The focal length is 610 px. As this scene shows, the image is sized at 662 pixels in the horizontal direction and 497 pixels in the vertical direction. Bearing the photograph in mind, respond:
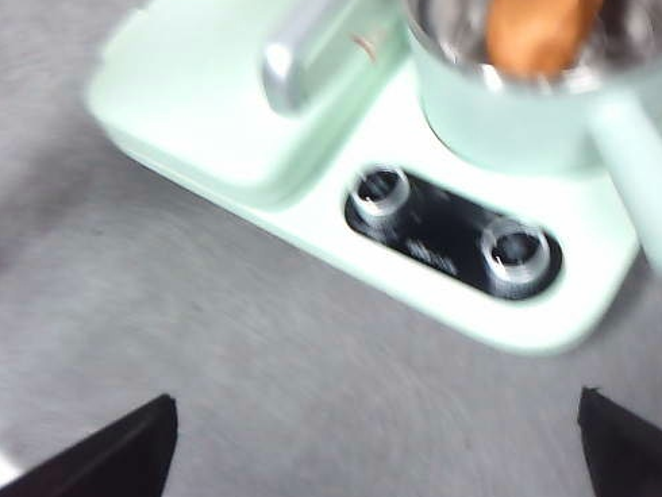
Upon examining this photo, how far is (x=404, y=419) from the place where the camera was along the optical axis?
356 millimetres

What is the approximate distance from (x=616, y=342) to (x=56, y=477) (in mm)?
329

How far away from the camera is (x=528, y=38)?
30.2cm

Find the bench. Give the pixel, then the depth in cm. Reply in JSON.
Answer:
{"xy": [339, 390], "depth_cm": 37.4}

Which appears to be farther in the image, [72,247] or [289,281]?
[72,247]

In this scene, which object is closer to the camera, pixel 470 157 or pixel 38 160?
pixel 470 157

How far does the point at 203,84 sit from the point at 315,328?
6.67 inches

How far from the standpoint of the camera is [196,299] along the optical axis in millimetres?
427

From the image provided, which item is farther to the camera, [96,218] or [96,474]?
[96,218]

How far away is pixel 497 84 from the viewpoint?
27.9cm

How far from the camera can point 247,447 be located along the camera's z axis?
14.63 inches

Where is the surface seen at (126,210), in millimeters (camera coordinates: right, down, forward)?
(-154, -29, 477)

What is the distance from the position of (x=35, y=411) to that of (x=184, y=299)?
0.392 ft

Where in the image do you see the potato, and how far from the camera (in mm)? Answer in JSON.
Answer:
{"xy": [545, 2], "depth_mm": 299}

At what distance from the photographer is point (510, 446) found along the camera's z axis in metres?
0.34

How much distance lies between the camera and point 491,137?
0.32 metres

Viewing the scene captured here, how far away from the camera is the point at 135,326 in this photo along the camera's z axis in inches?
16.90

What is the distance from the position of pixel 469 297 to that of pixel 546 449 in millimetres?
96

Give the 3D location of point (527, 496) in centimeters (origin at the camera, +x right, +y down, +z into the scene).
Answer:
(10.7, 13.5, 32.1)
